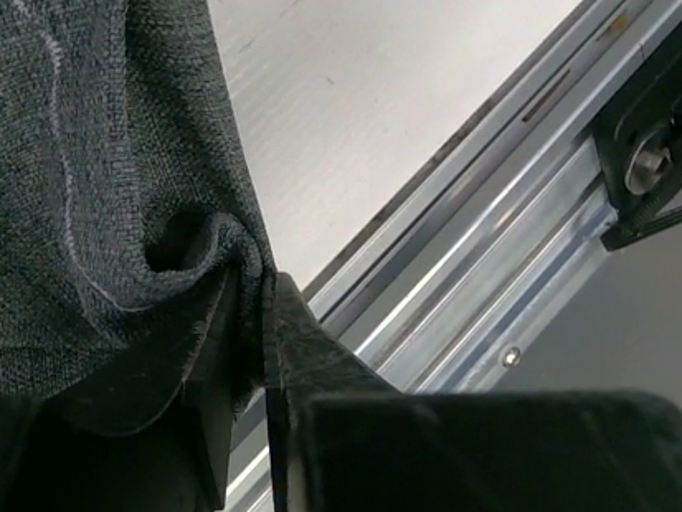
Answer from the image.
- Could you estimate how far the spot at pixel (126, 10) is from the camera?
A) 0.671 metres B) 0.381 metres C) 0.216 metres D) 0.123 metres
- D)
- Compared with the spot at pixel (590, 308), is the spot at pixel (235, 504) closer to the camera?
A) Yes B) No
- A)
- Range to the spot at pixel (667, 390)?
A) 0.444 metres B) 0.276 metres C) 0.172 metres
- A)
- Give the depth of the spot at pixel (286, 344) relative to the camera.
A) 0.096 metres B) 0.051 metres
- A)
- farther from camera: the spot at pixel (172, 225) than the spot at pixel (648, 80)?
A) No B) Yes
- A)
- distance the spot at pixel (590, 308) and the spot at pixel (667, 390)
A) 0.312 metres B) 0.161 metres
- B)
